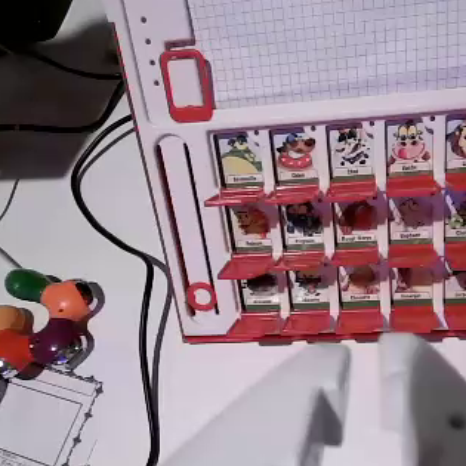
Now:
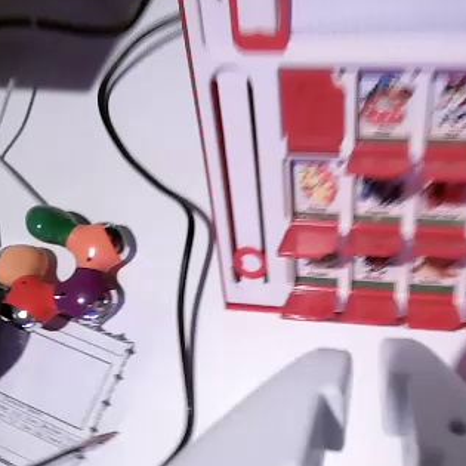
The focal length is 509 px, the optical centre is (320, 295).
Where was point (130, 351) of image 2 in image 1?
[99, 390]
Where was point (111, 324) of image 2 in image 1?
[81, 368]
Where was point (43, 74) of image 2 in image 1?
[24, 167]
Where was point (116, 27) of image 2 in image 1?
[86, 126]
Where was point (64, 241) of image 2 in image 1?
[38, 298]
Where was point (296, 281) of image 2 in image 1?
[244, 309]
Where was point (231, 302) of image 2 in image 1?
[188, 335]
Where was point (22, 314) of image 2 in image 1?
[0, 363]
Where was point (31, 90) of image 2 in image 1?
[14, 180]
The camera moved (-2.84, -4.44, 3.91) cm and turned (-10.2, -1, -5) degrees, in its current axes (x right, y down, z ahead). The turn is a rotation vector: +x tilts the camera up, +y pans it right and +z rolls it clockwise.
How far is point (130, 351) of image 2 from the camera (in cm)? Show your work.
In image 1: (99, 390)
Lens distortion: small
With the camera's turn undone = (99, 390) rotated by (10.2, 1, 5) degrees = (109, 279)
Shift in y = 279 - 351 = -72 px
Pixels from centre = 279 - 295 = -16 px
Depth = (focal length · move down - pixels from centre · move ahead) / shift = (509 · (-4.44) - (-16) · 3.91) / (-72) = (-2259.96 - (-62.56)) / (-72) = -2197.4 / (-72) = 30.5 cm
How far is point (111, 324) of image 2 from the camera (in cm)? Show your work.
In image 1: (81, 368)
Lens distortion: small
With the camera's turn undone = (81, 368) rotated by (10.2, 1, 5) degrees = (92, 256)
Shift in y = 256 - 324 = -68 px
Pixels from centre = 256 - 295 = -39 px
Depth = (focal length · move down - pixels from centre · move ahead) / shift = (509 · (-4.44) - (-39) · 3.91) / (-68) = (-2259.96 - (-152.49)) / (-68) = -2107.47 / (-68) = 31.0 cm
